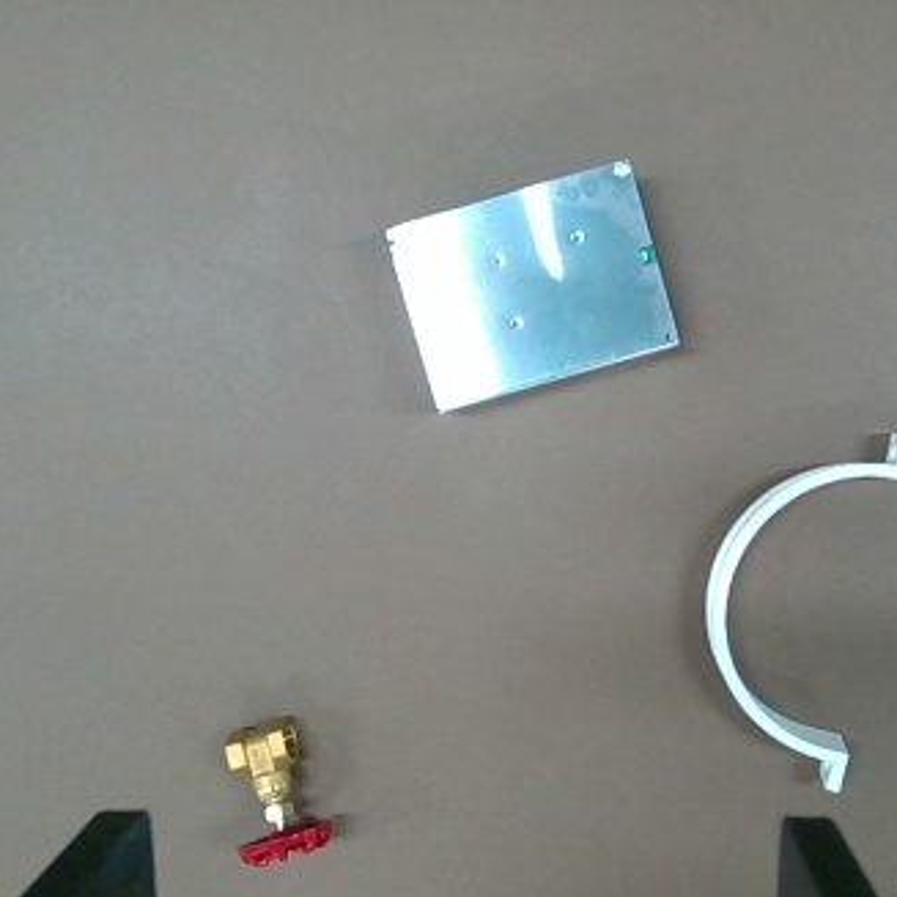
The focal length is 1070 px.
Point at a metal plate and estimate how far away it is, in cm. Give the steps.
Position in the image: (533, 283)
Edges: (413, 320), (653, 251)
Span in the image = sqrt((653 - 413)^2 + (320 - 251)^2) = 250 px
True span ≈ 12.8 cm
Distance from the camera = focal length * true span / span in the image = 1070 * 12.8 / 250 = 54.8 cm
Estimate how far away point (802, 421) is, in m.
0.588
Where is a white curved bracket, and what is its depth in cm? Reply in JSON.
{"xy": [813, 742], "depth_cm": 57.8}
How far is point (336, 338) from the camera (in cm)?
59.0
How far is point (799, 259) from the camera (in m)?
0.580
